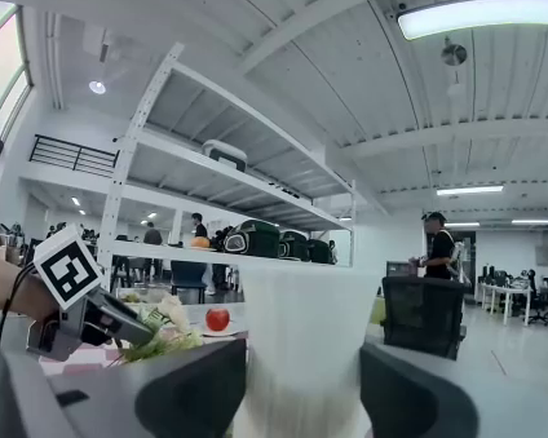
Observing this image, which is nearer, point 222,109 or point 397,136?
point 222,109

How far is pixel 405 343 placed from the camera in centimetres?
86.6

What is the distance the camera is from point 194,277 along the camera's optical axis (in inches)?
89.22

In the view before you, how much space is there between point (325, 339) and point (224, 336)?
0.589m

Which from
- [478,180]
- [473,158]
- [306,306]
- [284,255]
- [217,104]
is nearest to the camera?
[306,306]

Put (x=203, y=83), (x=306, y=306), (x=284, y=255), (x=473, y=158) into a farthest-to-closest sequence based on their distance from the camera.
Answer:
(x=473, y=158) → (x=284, y=255) → (x=203, y=83) → (x=306, y=306)

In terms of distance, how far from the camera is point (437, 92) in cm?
149.4

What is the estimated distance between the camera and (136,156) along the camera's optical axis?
0.824 m

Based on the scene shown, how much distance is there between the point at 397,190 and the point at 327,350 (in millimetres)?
4706

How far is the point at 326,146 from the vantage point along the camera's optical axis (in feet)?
8.655

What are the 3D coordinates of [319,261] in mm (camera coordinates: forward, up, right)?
(1755, -396, 425)

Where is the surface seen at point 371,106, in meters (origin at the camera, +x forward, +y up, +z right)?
(2.003, 1.360, 1.081)

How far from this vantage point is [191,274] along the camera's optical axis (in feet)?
7.386

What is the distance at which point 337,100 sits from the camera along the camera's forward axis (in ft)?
6.714

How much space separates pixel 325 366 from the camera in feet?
0.205

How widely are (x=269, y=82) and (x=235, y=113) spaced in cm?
118.1

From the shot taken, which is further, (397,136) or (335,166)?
(335,166)

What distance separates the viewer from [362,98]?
6.352 ft

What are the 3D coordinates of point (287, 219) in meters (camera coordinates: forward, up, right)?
(1.777, 0.002, 0.120)

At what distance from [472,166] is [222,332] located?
4.076 meters

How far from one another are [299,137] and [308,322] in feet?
8.705

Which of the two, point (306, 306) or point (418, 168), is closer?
point (306, 306)

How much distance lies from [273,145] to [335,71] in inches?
45.27
